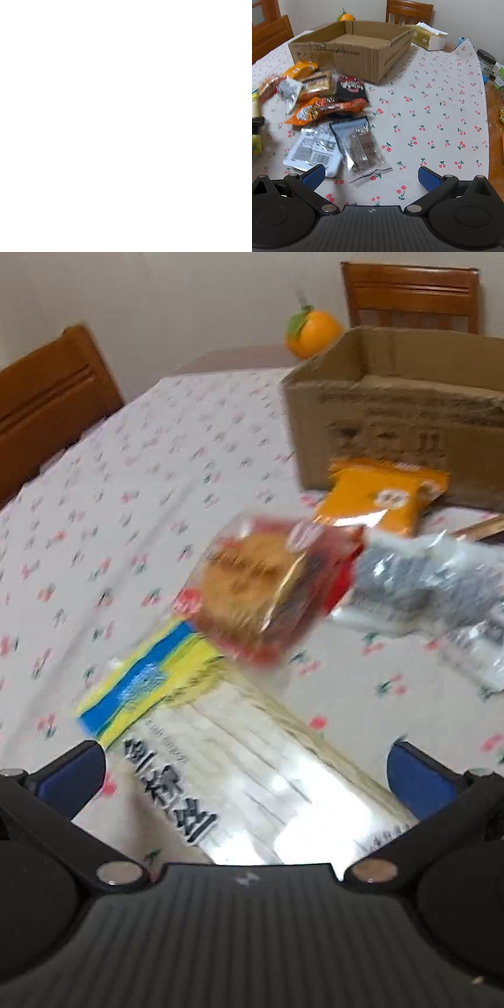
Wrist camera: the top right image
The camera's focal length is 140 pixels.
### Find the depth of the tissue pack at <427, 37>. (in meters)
0.379 m.

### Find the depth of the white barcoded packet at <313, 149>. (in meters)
0.177 m.

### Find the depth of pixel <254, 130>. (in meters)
0.163 m.

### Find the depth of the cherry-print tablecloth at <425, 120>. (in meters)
0.234 m.

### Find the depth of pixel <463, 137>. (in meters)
0.216 m.

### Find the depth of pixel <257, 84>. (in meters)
0.296 m.

